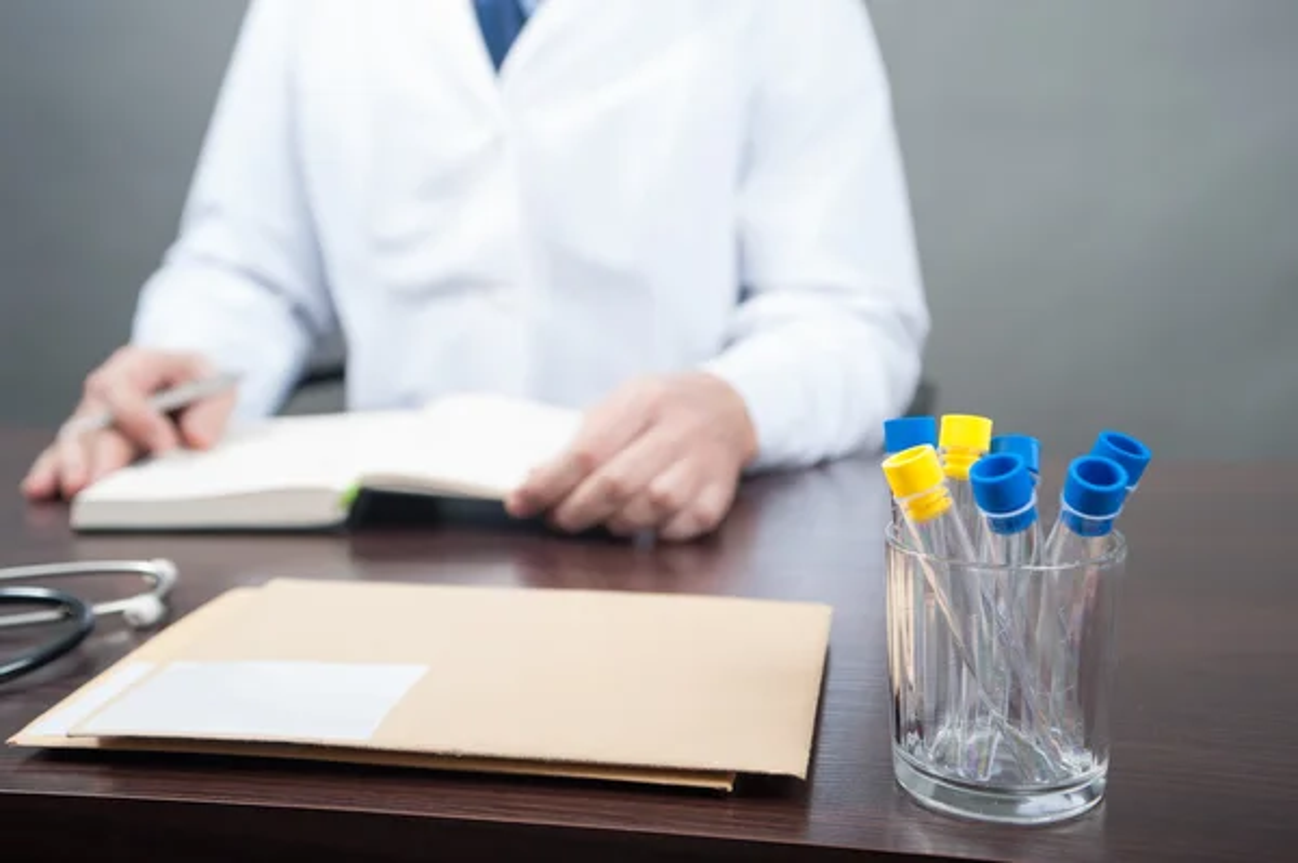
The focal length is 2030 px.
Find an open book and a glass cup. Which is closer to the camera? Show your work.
Open book: pixel (332, 468), depth ≈ 111.8 cm
Glass cup: pixel (1002, 682), depth ≈ 67.7 cm
Compare the depths: 67.7 < 111.8
Closer to the camera: glass cup
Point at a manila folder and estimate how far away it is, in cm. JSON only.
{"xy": [489, 684], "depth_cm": 77.2}
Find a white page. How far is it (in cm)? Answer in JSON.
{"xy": [260, 701], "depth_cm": 75.6}
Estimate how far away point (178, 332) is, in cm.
155.3
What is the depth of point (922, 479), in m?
0.661
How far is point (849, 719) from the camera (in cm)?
75.7
